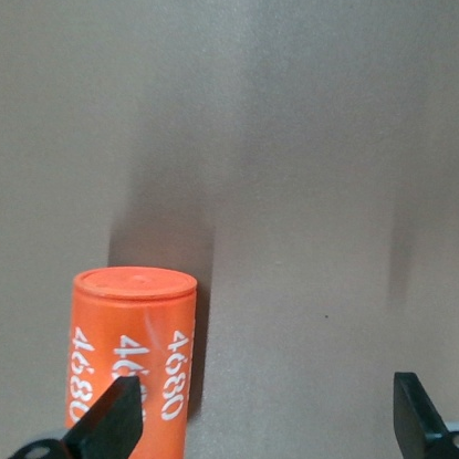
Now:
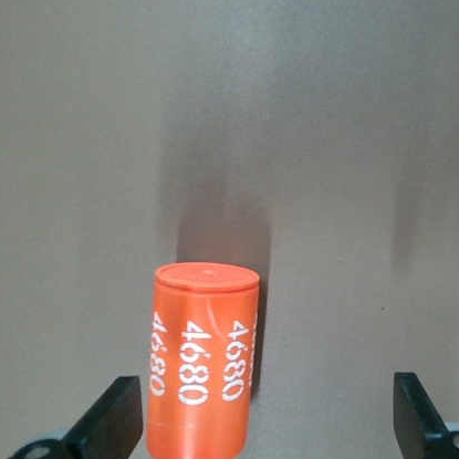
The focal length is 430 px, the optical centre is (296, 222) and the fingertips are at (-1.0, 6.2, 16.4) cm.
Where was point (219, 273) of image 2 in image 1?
[151, 279]
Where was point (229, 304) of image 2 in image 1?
[169, 313]
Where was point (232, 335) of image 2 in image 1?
[172, 347]
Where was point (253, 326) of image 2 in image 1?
[192, 335]
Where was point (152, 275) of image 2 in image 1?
[71, 283]
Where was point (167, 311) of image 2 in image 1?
[93, 325]
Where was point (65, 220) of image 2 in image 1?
out of view
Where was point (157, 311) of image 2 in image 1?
[79, 326]
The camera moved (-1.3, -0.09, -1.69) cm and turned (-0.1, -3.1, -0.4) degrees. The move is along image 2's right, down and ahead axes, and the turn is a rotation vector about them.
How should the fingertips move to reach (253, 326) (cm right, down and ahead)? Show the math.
Same point in image 1: (192, 335)
Lens distortion: small
Without the rotation = (192, 335) rotated by (0.1, 3.1, 0.4) degrees = (216, 332)
Disparity in x = 216 - 253 = -37 px
Pixels from centre = 216 - 296 = -80 px
Depth = (focal length * move right - pixels from centre * move ahead) / disparity = (430 * (-1.3) - (-80) * (-1.69)) / (-37) = (-559 - 135.2) / (-37) = -694.2 / (-37) = 18.8 cm
Right of the camera = (x - centre x) * depth / focal length = (253 - 296) * 18.8 / 430 = -1.9 cm
Down from the camera = (y - centre y) * depth / focal length = (326 - 222) * 18.8 / 430 = 4.5 cm
From the fingertips = (right, down, depth) - fingertips = (-1.9, 4.5, 18.8) - (-1.0, 6.2, 16.4) = (-0.9, -1.7, 2.4) cm
Between the fingers? no
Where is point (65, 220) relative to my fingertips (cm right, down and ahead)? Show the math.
Same point in image 1: out of view, so can't triangulate
Estimated depth: about 20.7 cm
Right of the camera = (x - centre x) * depth / focal length = (65 - 296) * 20.7 / 430 = -11.1 cm
Down from the camera = (y - centre y) * depth / focal length = (220 - 222) * 20.7 / 430 = -0.1 cm
From the fingertips = (right, down, depth) - fingertips = (-11.1, -0.1, 20.7) - (-1.0, 6.2, 16.4) = (-10.1, -6.3, 4.3) cm
Between the fingers? no
